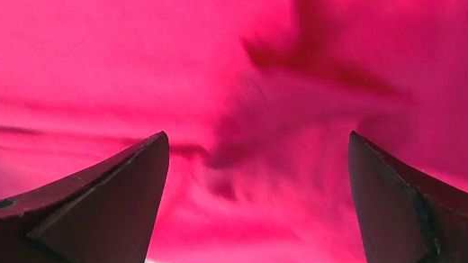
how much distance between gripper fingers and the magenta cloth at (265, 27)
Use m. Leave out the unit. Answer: 0.048
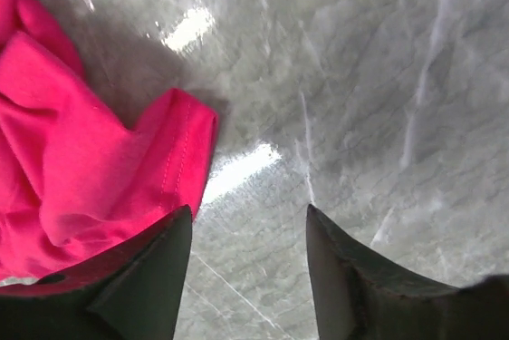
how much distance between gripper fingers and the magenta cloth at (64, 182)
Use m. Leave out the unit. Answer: 0.078
